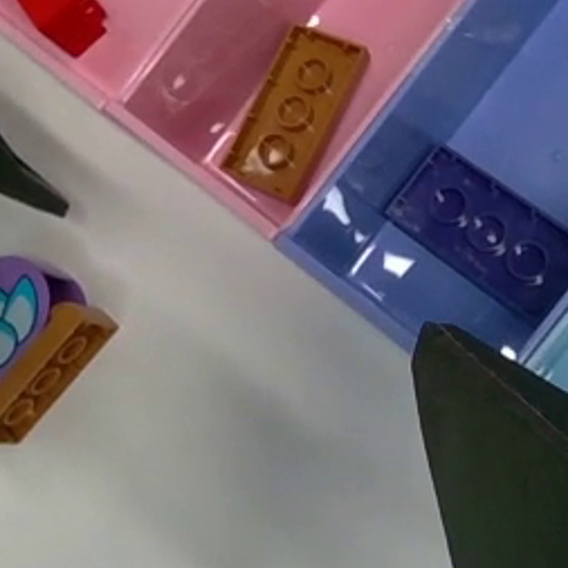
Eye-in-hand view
Pick the orange-brown plate @ column 297, row 99 as your reference: is the dark purple studded plate @ column 490, row 236 to the left or to the right in the frame?
Answer: Right.
Up or down: where is the orange-brown plate @ column 297, row 99 in the image relative to the dark purple studded plate @ column 490, row 236?
Answer: Up.
